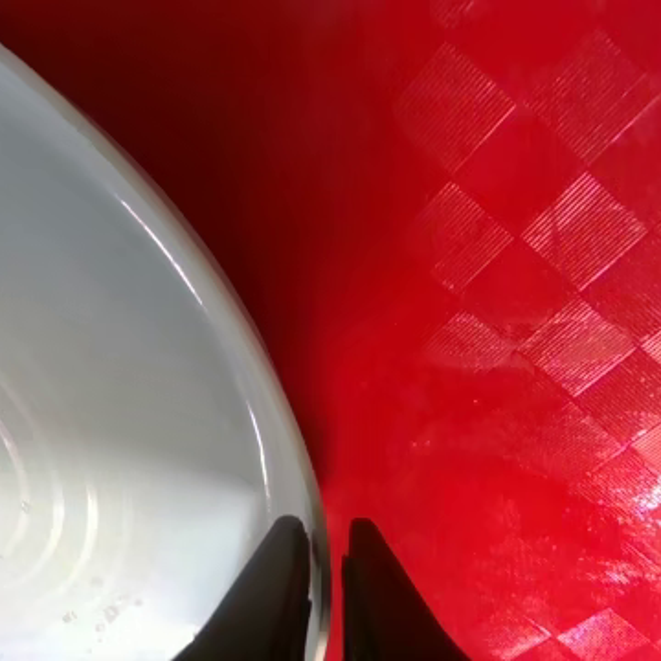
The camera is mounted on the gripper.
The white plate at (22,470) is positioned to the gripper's left.
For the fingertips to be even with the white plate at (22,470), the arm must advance 1 inch.
